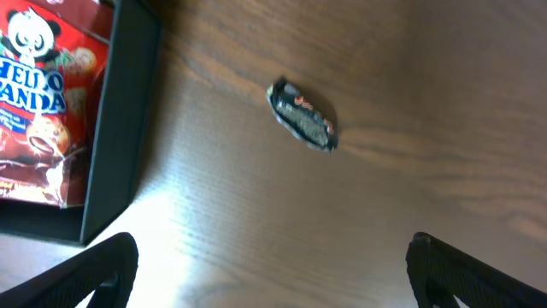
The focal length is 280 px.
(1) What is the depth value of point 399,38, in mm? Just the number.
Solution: 271
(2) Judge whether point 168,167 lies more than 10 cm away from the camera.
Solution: yes
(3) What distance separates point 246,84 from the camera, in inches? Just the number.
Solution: 10.4
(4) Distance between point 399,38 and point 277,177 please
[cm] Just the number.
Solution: 18.3
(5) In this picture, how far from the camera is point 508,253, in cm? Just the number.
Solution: 32.4
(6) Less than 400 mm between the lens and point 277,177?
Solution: yes
